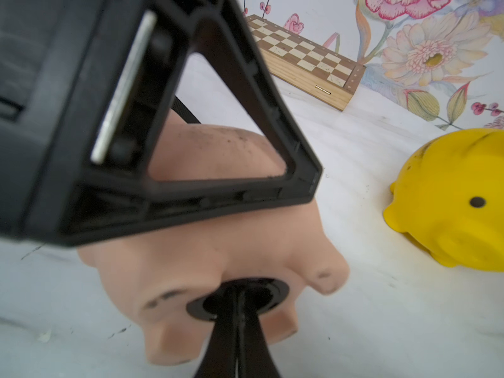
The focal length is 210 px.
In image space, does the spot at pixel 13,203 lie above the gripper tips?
Yes.

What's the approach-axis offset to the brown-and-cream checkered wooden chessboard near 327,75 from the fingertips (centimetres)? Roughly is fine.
30 cm.

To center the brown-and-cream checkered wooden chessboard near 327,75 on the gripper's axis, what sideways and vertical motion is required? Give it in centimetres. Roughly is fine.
Right 14 cm, then up 8 cm.

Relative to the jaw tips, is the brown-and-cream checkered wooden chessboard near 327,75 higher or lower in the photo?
Higher.

